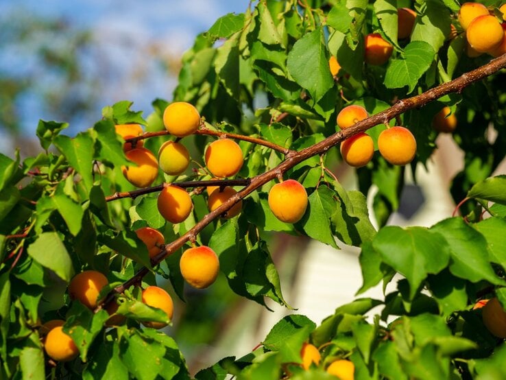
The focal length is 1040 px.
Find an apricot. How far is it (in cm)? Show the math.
Pixel: (288, 201)
Opposite edges: (285, 180), (291, 222)
Apparent size = sqrt((291 - 285)**2 + (222 - 180)**2) = 42 px
True size ~ 4.1 cm
Distance from the camera = focal length * true size / apparent size = 1040 * 4.1 / 42 = 101.5 cm
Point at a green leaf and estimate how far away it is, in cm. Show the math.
Pixel: (412, 252)
Opposite edges: (374, 237), (446, 265)
Apparent size = sqrt((446 - 374)**2 + (265 - 237)**2) = 77 px
True size ~ 6.6 cm
Distance from the camera = focal length * true size / apparent size = 1040 * 6.6 / 77 = 89.1 cm
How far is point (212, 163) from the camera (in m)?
1.075
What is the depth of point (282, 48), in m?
1.250
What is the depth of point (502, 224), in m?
0.952
